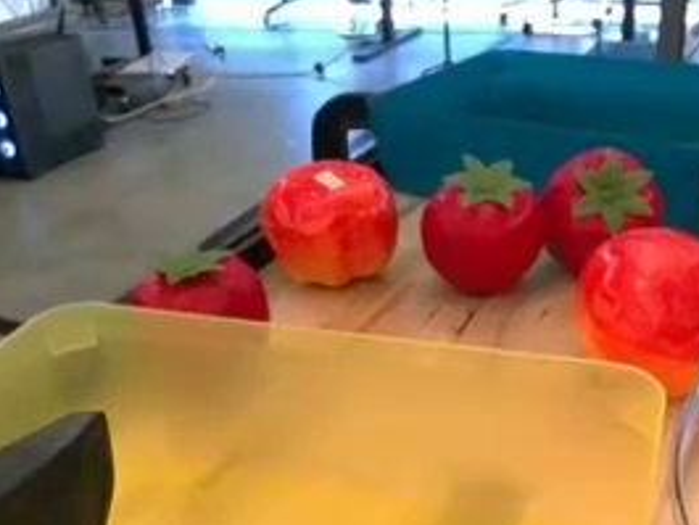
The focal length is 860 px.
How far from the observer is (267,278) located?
52.5cm

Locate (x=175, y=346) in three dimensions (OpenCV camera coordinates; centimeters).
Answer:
(-7.3, 3.6, 35.8)

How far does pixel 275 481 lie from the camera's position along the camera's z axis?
35.2cm

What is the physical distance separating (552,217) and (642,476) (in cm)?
21.6

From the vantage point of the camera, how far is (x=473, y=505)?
327 mm

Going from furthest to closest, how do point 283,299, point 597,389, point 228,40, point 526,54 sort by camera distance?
point 228,40 → point 526,54 → point 283,299 → point 597,389

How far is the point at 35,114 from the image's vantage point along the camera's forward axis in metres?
3.42

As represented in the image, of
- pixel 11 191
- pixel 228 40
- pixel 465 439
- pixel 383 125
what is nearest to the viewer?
pixel 465 439

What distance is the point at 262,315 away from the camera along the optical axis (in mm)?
414

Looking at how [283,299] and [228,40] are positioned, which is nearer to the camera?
[283,299]

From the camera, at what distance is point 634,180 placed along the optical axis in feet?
1.52

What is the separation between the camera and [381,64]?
442.9 cm

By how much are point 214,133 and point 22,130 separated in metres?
0.80

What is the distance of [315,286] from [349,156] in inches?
9.61

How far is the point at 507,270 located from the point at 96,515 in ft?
1.26

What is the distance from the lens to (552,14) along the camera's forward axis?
403.5 cm

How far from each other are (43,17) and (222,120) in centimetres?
85.8

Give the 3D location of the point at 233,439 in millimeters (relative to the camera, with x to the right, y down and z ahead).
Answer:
(-50, 76, 365)

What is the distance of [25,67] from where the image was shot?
3338 millimetres

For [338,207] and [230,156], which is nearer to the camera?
[338,207]

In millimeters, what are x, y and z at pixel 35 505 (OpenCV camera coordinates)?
(-32, 24, 84)

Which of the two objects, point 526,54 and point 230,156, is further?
point 230,156

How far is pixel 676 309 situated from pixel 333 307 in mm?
191
